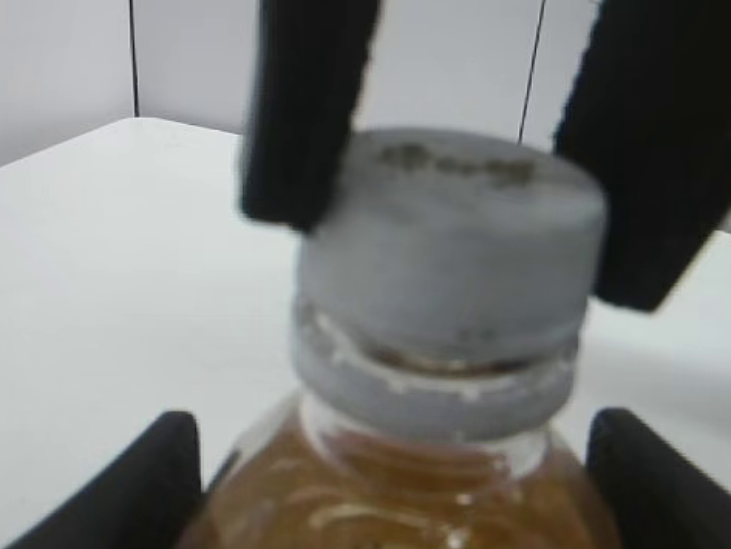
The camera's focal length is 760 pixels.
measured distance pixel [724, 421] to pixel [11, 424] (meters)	0.34
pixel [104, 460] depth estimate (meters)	0.33
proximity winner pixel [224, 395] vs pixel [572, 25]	pixel [224, 395]
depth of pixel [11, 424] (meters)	0.35
